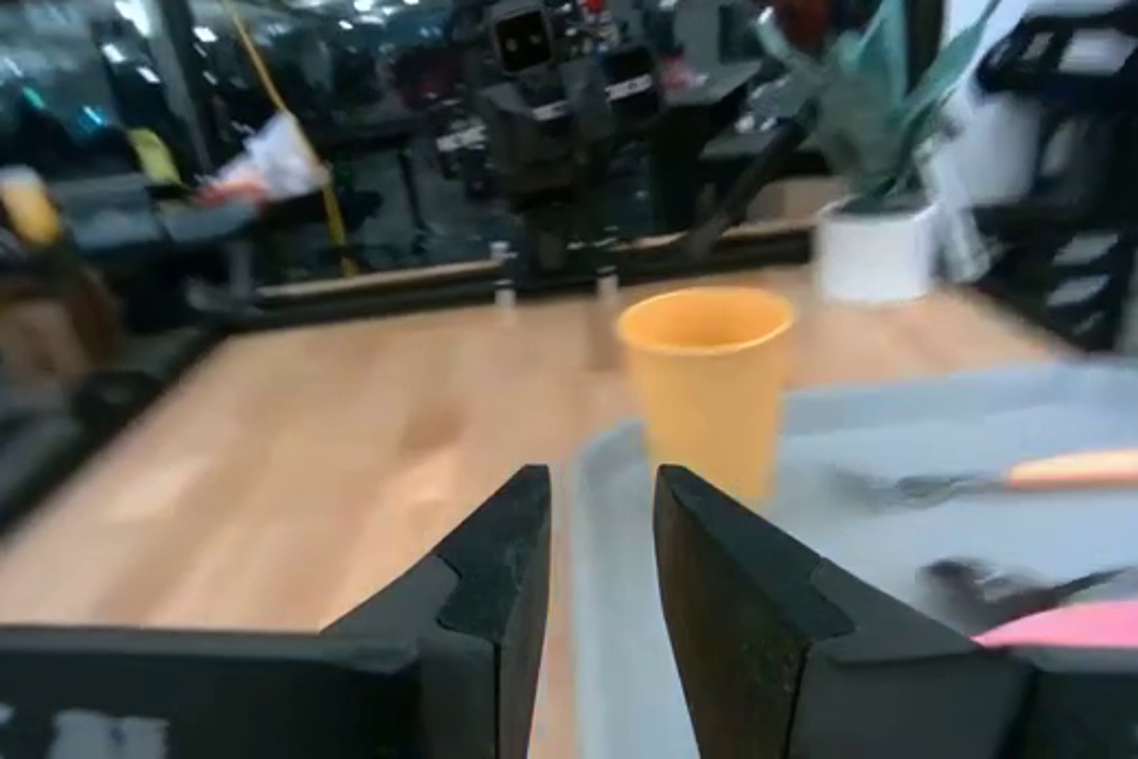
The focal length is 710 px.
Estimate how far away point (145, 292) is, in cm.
321.8
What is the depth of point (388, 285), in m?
0.858
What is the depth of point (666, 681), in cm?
29.7
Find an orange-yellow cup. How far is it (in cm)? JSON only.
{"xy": [683, 375], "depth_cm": 33.3}
